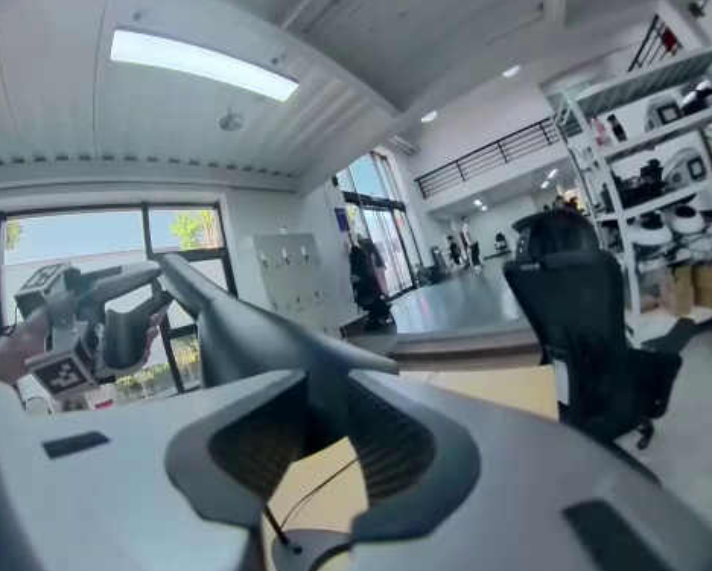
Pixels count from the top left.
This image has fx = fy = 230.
How much is the distance from point (x=397, y=227) to point (x=318, y=305) in centimeters? A rough figure will do.

313

Checking: how far is point (x=419, y=110) from my camera right now in centimeters? A rough figure will do.

201

Tell me the distance from the viewpoint to point (x=397, y=227). Report lengths in centimeters. A rough figure will do.

502

What depth would a depth sensor at the camera report for point (x=133, y=218) in centimeters? A rough figure will do.

175

How far from the camera would you say point (x=318, y=305) is in centimeters? A rough figure will do.

265

Answer this for the image: point (x=384, y=96) closer to the camera than point (x=381, y=130)?

yes

